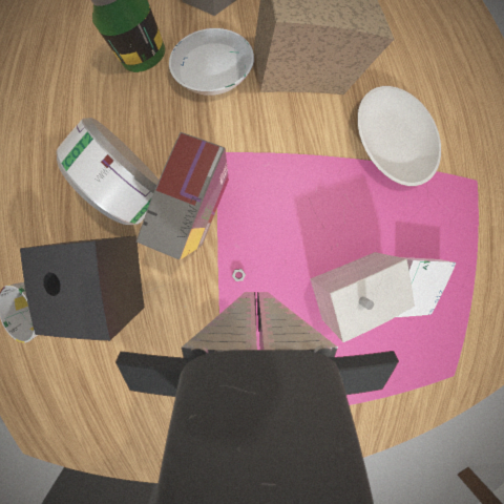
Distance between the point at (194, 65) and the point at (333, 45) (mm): 128 millimetres
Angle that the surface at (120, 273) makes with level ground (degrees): 90°
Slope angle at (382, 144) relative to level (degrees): 0°
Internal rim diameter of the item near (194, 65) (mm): 70 millimetres
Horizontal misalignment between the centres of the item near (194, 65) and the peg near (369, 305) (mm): 231 millimetres
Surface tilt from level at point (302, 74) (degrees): 90°
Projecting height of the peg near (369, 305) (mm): 11 millimetres
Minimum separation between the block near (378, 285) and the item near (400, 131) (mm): 65 millimetres
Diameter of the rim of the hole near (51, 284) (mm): 16 millimetres
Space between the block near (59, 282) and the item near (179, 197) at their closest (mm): 36 millimetres
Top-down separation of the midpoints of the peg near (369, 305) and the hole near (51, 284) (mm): 216 millimetres
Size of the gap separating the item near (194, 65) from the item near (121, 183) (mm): 68 millimetres
